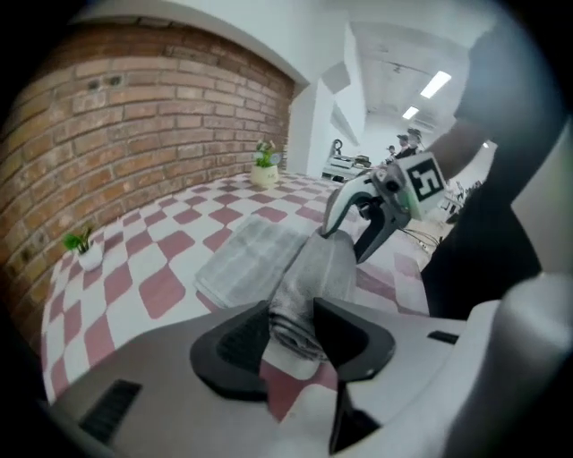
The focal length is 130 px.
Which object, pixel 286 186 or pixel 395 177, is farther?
pixel 286 186

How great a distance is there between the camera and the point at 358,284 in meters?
0.19

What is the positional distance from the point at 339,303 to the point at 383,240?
0.474ft

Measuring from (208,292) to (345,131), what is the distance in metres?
3.38

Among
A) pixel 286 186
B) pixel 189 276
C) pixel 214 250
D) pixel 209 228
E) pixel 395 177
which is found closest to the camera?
pixel 395 177

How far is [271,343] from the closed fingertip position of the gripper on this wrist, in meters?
0.07

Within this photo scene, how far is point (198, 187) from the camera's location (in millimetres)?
504

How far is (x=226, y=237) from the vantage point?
259mm

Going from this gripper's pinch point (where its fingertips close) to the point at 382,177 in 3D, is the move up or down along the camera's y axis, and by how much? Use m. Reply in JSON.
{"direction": "up", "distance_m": 0.132}

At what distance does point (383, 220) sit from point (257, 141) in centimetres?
84.5

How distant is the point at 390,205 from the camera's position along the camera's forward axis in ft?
0.58

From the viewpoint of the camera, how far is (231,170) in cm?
66.5

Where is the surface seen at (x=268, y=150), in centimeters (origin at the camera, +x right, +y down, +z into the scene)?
(-8.7, -33.7, 50.5)

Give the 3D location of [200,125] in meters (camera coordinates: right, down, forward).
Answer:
(-0.372, -0.451, 0.421)

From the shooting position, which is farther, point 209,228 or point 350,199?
point 209,228

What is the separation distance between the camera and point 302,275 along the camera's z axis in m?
0.14

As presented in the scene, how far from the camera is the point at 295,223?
1.058 ft

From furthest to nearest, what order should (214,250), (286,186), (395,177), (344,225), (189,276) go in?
1. (286,186)
2. (344,225)
3. (214,250)
4. (189,276)
5. (395,177)

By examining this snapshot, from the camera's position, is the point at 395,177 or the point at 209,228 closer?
the point at 395,177

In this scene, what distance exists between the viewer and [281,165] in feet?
3.44

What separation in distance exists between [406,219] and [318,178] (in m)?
0.67

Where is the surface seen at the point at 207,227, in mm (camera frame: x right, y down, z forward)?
(-186, -10, 280)

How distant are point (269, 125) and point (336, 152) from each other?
1.84 metres

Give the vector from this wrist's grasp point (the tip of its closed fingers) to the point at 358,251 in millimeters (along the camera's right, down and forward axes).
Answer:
(96, -24, 78)

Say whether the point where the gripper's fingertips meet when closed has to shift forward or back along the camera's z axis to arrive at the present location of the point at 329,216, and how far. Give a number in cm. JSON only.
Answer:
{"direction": "forward", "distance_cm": 7.7}

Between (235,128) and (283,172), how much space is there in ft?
1.27

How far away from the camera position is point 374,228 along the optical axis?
0.19m
